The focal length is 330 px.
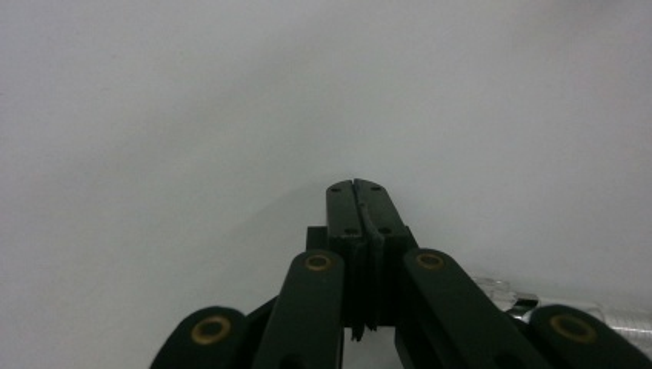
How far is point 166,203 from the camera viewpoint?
0.392 feet

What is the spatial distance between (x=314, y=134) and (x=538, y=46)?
0.09 metres

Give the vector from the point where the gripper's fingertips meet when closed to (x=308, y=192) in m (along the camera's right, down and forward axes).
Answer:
(-0.016, -0.005, 0.002)

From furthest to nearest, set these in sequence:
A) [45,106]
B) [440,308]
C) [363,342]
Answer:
1. [45,106]
2. [363,342]
3. [440,308]

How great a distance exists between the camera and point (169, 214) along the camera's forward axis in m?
0.12

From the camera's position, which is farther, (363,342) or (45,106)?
(45,106)

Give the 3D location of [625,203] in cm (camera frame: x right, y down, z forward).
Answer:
(9.5, 0.6, 10.6)

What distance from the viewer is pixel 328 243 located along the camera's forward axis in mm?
76

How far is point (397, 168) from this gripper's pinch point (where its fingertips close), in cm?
2.0

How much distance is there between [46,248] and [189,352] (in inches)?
4.13

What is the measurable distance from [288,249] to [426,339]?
0.192 ft

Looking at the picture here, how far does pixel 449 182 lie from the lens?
0.11 metres

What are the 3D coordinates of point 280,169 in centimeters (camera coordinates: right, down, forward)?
(-1.6, -0.5, 11.9)

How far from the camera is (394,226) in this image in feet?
0.26

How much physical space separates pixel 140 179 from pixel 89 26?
0.260 feet

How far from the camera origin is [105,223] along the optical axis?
12.0 centimetres

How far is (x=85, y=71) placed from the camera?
0.14 metres

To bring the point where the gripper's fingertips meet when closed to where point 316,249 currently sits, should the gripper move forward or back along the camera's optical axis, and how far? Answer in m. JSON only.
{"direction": "back", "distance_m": 0.041}

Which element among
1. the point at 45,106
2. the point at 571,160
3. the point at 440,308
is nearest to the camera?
the point at 440,308

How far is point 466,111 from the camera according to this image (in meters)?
0.12

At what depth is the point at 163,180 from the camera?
0.12 m

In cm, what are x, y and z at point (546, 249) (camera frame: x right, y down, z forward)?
(6.9, 2.0, 10.4)

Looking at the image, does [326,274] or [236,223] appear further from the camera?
[236,223]

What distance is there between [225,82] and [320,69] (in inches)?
1.49

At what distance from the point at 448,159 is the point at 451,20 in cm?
5.8

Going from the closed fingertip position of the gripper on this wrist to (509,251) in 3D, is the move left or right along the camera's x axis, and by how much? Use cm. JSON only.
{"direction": "right", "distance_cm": 4.8}
